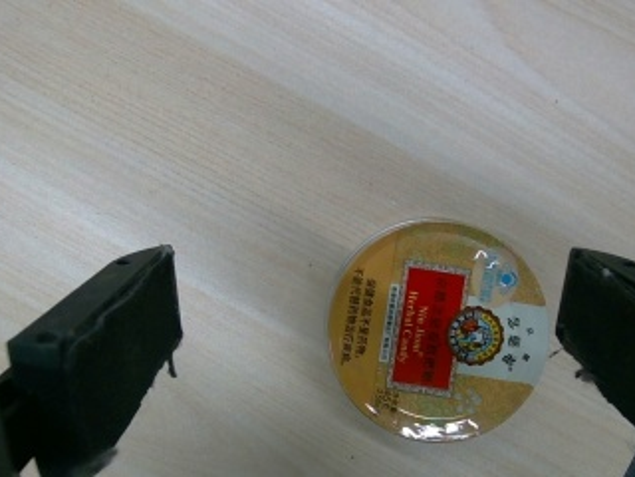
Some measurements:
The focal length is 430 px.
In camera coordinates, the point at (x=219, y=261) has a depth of 16 cm.
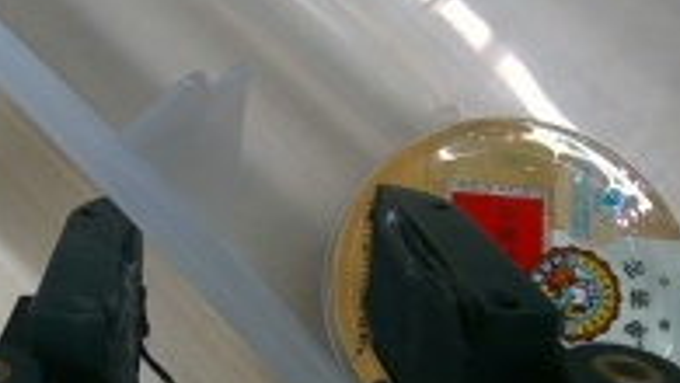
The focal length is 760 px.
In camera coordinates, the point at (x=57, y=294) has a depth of 7 cm.
